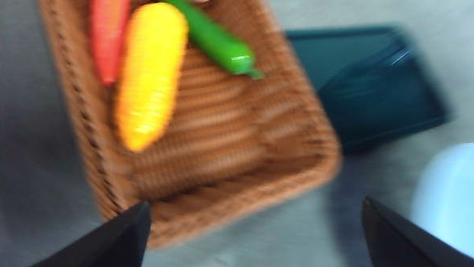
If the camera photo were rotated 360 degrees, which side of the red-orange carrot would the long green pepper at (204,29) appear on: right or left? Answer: right
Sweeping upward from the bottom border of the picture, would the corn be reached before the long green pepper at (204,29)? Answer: yes
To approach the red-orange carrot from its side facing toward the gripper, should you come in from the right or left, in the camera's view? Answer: right
